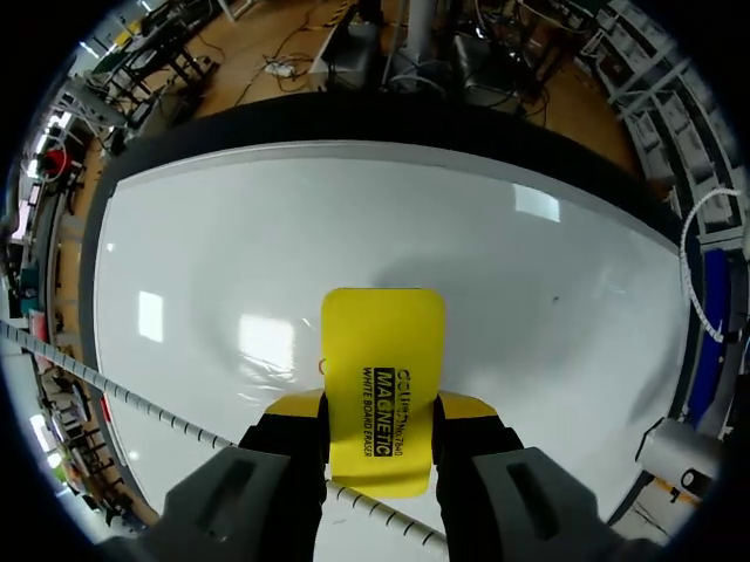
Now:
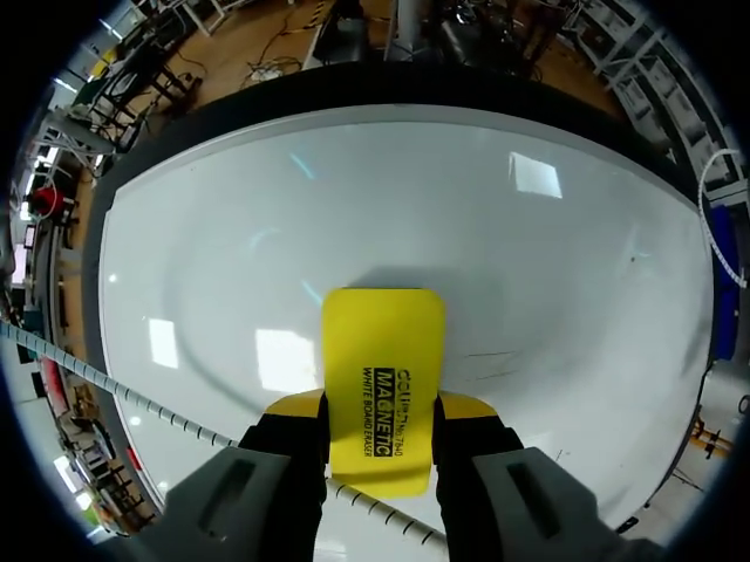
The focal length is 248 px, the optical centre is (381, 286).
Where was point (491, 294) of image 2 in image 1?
hidden
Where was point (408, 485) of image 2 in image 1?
moved
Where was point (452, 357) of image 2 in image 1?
hidden
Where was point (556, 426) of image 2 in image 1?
hidden
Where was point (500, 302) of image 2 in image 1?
hidden
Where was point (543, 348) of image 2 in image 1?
hidden
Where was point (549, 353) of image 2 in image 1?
hidden
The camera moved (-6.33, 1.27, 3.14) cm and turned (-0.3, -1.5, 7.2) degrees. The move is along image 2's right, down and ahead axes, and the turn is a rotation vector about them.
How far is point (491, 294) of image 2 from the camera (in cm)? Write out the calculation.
Match in image 1: hidden, so can't triangulate
Depth by eye ≈ 12.1 cm
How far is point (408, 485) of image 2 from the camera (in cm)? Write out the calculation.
Match in image 1: it moved, so can't triangulate
Depth by eye ≈ 8.4 cm
